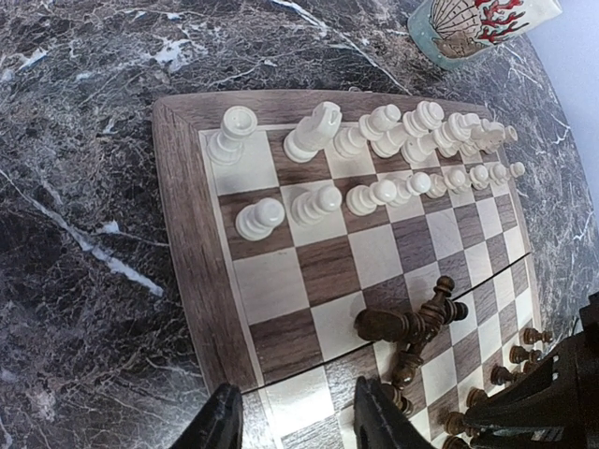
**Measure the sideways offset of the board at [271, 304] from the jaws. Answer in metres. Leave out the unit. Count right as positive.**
-0.012

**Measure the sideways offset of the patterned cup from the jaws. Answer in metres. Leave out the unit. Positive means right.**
0.140

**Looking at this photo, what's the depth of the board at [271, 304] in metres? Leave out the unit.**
0.141

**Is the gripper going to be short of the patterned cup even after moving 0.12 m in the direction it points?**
yes

